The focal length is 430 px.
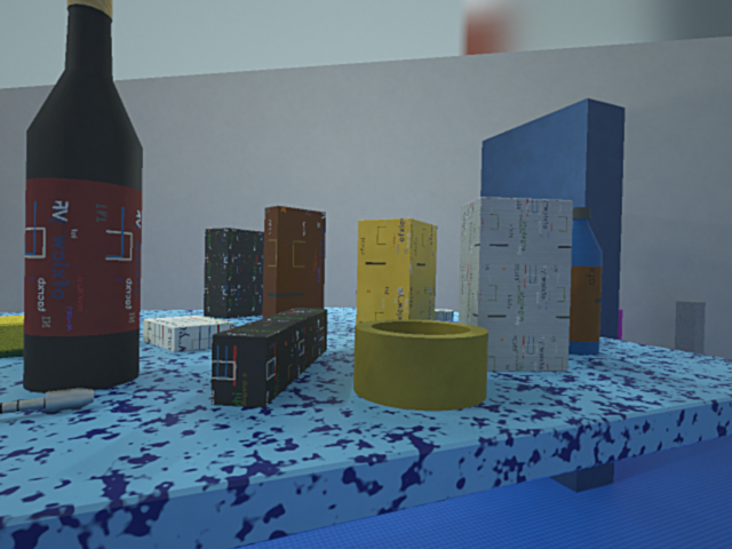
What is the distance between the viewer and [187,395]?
305mm

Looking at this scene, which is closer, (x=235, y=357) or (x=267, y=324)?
(x=235, y=357)

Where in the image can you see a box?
(518, 280)

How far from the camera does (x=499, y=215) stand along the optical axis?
1.306 feet

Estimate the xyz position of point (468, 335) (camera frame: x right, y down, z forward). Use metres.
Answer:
(0.070, 0.042, 0.296)

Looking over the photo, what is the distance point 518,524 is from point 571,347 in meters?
1.205

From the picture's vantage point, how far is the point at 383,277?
0.523 meters

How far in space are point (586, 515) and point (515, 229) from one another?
150.9cm

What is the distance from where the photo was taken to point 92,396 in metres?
0.274

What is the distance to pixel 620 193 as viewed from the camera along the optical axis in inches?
66.28

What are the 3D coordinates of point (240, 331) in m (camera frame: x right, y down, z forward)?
(-0.087, 0.039, 0.300)

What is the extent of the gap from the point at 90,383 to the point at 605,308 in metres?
1.758

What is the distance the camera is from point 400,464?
0.709 feet

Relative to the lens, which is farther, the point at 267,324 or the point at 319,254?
the point at 319,254

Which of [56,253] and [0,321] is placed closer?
[56,253]

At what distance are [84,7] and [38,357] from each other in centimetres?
25.9

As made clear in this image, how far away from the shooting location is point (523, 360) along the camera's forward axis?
402 mm

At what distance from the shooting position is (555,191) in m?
1.735
